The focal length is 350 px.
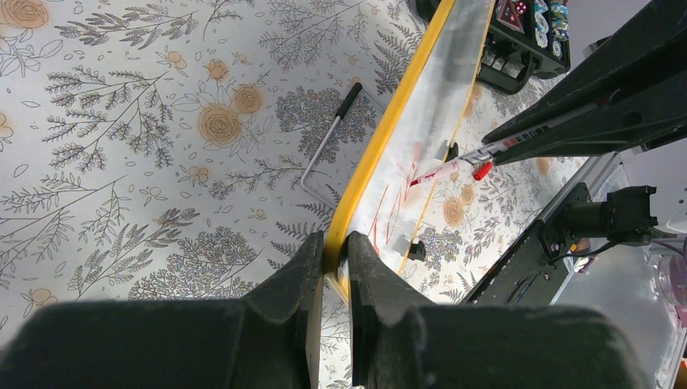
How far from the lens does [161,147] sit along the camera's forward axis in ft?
0.994

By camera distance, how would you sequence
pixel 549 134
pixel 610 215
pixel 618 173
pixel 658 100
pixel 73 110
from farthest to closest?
pixel 618 173 → pixel 610 215 → pixel 73 110 → pixel 549 134 → pixel 658 100

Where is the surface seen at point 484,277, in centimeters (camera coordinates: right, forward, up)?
(20.5, 51.0, -11.7)

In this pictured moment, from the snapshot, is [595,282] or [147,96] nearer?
[147,96]

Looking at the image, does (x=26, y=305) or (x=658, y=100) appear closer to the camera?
(x=658, y=100)

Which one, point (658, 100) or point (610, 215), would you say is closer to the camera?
point (658, 100)

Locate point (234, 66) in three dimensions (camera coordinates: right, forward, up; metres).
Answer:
(-0.111, 0.346, 0.131)

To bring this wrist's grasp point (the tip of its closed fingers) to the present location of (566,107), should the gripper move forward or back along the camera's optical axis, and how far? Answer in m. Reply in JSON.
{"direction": "forward", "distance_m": 0.061}

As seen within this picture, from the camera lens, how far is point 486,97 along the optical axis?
1.843ft

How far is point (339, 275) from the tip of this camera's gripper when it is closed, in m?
0.019

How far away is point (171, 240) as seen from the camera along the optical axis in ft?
0.979

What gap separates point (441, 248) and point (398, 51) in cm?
27.2

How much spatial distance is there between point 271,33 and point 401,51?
186 millimetres

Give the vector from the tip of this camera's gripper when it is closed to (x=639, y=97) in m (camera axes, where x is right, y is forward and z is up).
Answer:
(0.152, 0.025, 0.070)

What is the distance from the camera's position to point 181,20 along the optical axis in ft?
1.063

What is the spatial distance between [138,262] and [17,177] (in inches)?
4.02

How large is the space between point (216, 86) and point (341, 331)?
0.922ft

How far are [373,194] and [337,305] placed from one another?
0.251 m

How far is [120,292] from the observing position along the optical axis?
0.902 ft

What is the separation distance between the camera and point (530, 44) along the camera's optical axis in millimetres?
545

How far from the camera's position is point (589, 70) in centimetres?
19.1

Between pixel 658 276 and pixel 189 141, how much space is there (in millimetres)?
1076

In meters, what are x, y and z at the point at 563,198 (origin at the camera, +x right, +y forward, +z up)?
(0.405, 0.641, 0.000)

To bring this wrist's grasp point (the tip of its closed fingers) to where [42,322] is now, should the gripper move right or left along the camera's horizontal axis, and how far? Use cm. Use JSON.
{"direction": "left", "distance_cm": 2.7}

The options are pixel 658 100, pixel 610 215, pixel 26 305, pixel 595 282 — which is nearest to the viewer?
pixel 658 100

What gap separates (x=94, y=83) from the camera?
0.282 m

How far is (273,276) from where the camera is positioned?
0.093 m
